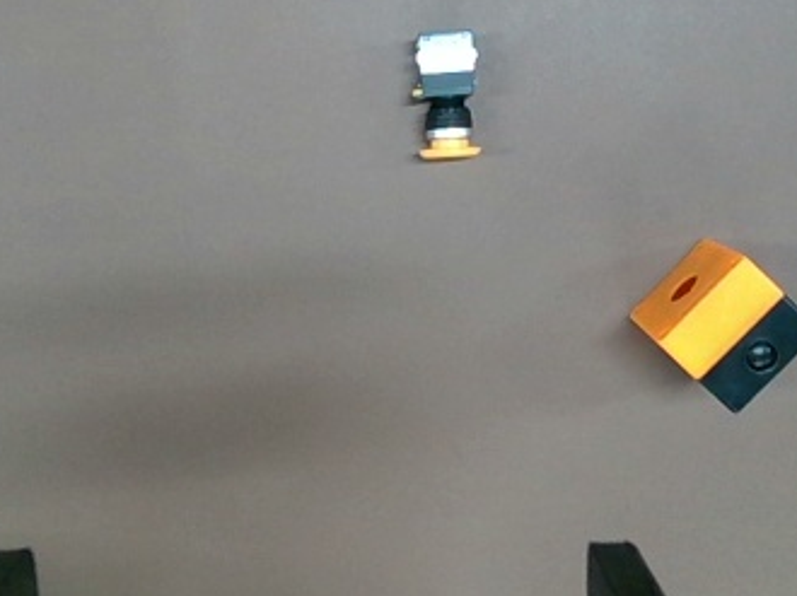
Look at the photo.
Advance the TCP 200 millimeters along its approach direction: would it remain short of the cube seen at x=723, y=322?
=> Yes
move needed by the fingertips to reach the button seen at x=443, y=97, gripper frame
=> Right by 56 millimeters, up by 89 millimeters, forward by 423 millimeters
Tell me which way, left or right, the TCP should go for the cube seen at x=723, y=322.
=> Right
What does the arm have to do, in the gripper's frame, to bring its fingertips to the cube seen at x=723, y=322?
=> Right by 215 millimeters, down by 40 millimeters, forward by 370 millimeters
